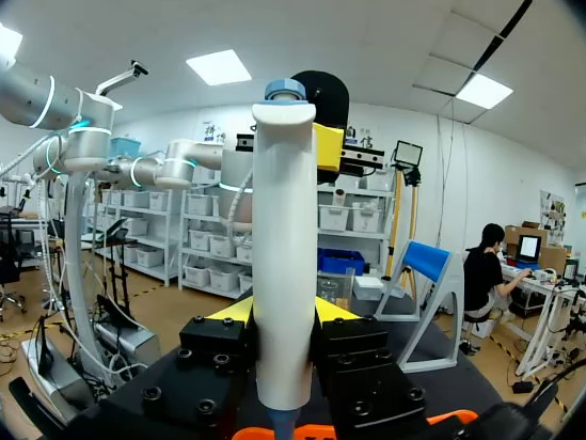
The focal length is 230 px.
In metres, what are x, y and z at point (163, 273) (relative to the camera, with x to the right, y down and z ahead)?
(-1.718, 0.729, 2.598)

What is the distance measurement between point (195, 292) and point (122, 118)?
359.9 cm

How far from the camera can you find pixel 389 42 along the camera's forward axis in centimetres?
137.7

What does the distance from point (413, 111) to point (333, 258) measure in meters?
2.296

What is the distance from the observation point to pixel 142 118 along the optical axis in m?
3.246

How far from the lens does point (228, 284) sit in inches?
94.01

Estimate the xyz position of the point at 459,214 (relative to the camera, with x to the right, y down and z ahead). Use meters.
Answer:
(2.253, -0.068, 2.437)

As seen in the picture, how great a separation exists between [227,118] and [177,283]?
2.439 metres

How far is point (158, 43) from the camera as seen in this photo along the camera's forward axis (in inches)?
55.24

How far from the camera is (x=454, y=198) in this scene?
245.0cm

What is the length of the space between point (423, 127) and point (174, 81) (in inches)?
132.39

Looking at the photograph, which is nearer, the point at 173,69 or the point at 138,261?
the point at 173,69

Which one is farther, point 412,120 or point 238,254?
point 412,120

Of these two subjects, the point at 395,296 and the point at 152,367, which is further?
the point at 395,296

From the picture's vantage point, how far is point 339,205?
2.081m

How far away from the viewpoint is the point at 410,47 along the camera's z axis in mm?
1358

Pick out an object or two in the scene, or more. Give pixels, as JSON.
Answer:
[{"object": "pipette", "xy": [283, 277]}]

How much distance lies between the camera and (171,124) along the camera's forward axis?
3110 mm
